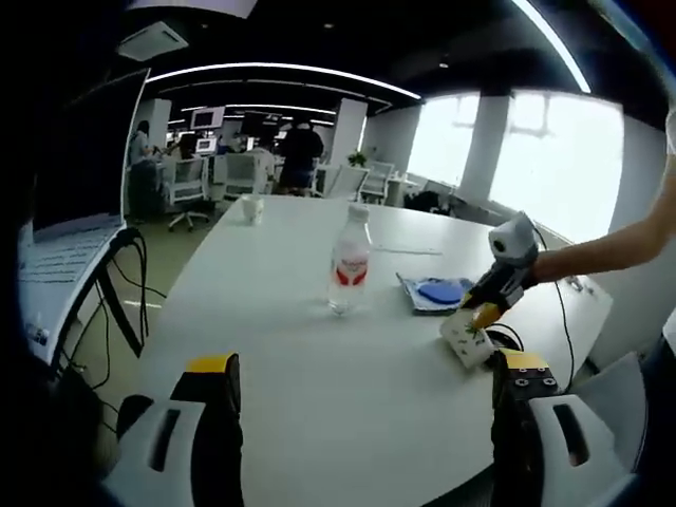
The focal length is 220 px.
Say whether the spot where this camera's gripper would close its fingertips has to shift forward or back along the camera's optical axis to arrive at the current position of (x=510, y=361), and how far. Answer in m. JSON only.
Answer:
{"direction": "back", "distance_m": 0.050}

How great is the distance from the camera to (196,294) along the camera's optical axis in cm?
31.8

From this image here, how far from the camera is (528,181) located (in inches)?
79.59

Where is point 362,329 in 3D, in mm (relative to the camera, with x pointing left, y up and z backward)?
(-6, -111, -345)

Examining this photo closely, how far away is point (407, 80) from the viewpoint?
342.6cm

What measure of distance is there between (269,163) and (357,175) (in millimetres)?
1099

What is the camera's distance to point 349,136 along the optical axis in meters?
5.084

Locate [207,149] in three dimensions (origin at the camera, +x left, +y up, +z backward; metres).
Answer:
(2.256, 1.635, -2.452)

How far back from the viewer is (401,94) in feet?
13.719

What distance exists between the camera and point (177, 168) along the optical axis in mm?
1746

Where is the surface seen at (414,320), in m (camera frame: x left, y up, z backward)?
(-0.100, -0.110, -0.386)

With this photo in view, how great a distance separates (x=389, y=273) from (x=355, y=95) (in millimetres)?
5737

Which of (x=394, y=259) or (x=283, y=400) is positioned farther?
(x=394, y=259)

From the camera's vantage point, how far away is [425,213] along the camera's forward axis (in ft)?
4.180

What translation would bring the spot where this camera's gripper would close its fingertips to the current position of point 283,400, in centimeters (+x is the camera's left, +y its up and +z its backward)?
(8.3, -10.9, -8.1)

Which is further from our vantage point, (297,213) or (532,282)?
(297,213)

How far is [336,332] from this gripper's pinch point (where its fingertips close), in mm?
215

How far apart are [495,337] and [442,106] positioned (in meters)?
4.629

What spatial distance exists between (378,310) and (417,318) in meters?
0.075

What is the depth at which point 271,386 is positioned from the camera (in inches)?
8.61

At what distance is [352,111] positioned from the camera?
4835mm

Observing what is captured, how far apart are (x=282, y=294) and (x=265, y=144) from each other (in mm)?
3010

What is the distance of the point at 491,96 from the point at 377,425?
3955 millimetres

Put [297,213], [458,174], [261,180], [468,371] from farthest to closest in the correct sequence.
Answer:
[458,174], [261,180], [297,213], [468,371]

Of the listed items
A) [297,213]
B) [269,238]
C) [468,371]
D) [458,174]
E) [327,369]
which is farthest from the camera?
[458,174]

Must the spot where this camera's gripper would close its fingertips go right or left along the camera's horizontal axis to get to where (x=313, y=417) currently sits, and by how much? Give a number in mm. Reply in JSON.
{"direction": "left", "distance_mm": 48}
